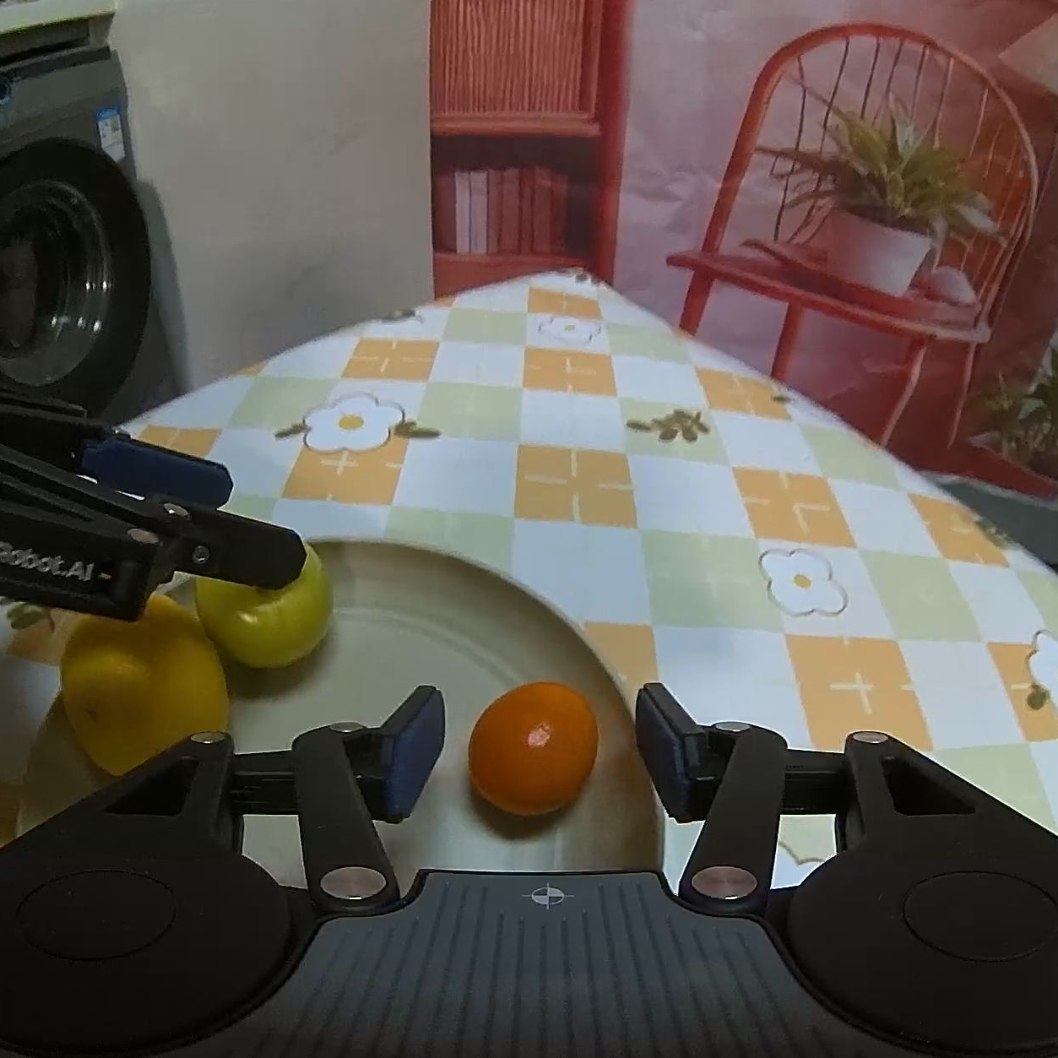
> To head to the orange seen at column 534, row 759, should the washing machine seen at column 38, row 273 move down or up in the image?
Down.
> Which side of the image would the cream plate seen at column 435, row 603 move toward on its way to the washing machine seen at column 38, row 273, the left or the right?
Left.
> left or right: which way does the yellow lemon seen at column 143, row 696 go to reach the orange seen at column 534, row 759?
Right.
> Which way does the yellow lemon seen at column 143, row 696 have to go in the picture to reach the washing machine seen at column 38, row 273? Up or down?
Up.
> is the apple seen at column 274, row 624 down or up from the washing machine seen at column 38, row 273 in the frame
Down.
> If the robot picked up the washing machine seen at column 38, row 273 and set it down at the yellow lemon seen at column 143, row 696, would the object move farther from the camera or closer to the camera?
Closer.
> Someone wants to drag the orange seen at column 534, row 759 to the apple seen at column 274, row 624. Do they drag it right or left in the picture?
Left.
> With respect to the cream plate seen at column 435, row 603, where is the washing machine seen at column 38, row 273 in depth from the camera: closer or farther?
Farther.
